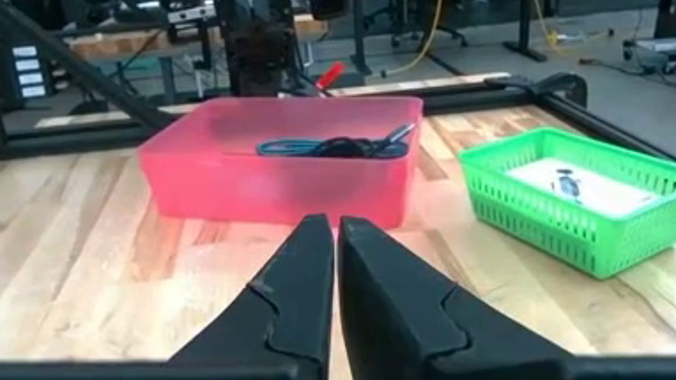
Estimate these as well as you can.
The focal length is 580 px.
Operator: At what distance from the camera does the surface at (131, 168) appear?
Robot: 26.4 inches
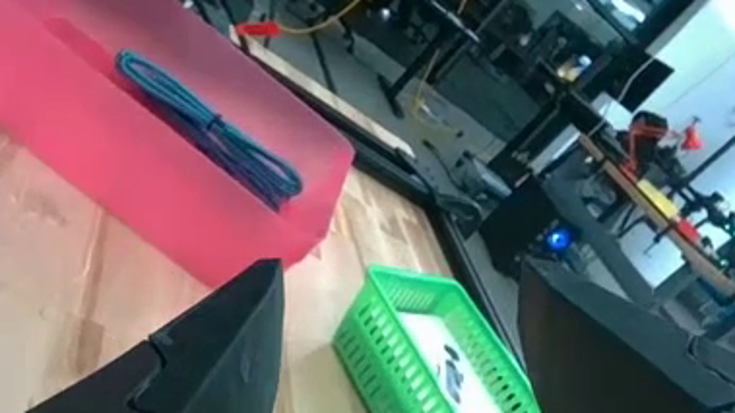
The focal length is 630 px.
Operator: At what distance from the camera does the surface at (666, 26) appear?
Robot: 180.0 inches
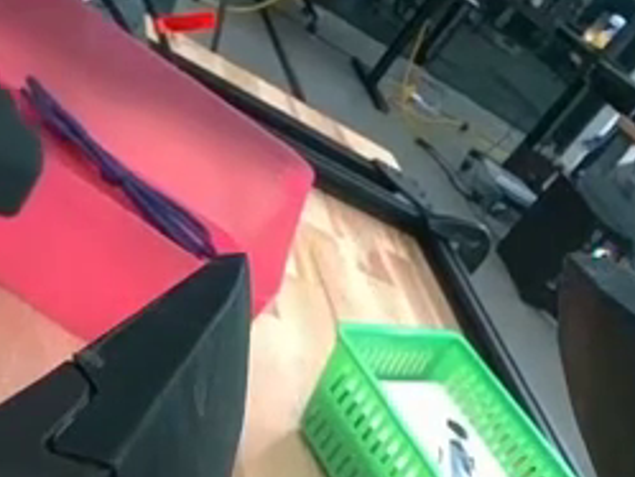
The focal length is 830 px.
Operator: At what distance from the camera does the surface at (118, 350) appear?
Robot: 3.1 inches
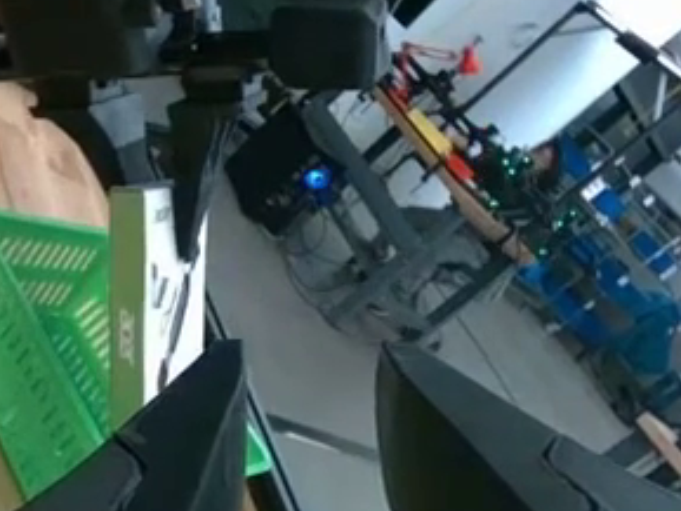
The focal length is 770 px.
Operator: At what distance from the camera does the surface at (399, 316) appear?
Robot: 143.6 inches
